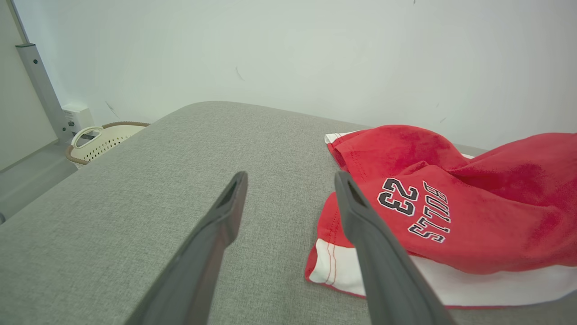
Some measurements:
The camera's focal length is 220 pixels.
Operator: Determine whether the point at column 74, row 92 or the point at column 405, row 116 is closer to the camera.
Robot: point at column 405, row 116
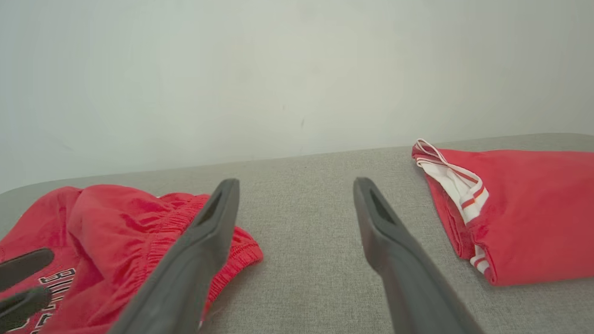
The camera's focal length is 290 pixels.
Operator: Determine whether the point at column 122, row 272 or the point at column 378, row 256 is closer to the camera.
Robot: point at column 378, row 256
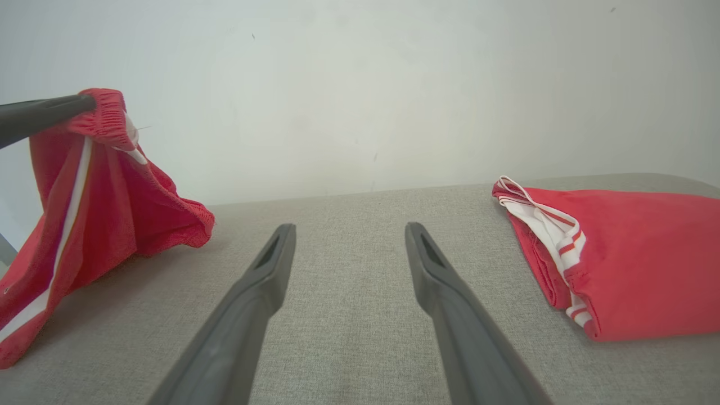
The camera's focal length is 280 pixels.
Operator: Determine whether the point at column 337, row 310 or the point at column 320, row 386 is closer to the camera.
Robot: point at column 320, row 386
